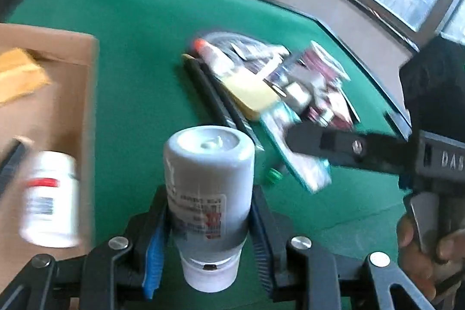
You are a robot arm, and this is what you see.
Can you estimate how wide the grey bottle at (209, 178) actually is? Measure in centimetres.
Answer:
3.2 centimetres
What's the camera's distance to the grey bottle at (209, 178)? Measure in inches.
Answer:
3.4 inches
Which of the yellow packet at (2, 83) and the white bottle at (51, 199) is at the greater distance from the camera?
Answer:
the yellow packet
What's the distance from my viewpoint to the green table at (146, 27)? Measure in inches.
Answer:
15.0 inches
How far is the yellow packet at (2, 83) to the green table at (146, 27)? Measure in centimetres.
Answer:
24.5 centimetres
